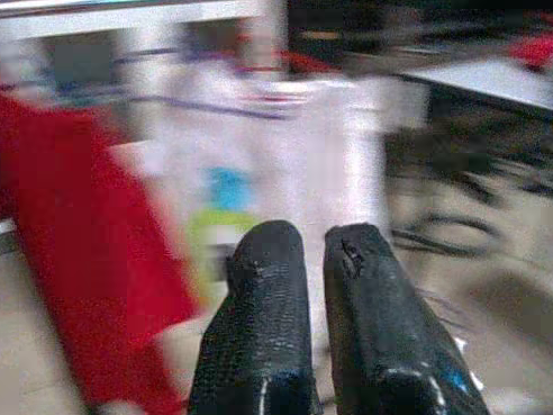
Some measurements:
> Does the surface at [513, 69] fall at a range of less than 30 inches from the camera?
no
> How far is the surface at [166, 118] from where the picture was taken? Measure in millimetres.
Its depth is about 778 millimetres.
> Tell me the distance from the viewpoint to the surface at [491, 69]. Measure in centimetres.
94 centimetres from the camera.
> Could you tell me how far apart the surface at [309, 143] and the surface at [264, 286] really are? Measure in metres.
approx 0.65 metres
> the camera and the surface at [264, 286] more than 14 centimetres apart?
no
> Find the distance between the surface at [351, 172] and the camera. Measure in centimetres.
Close to 71 centimetres.
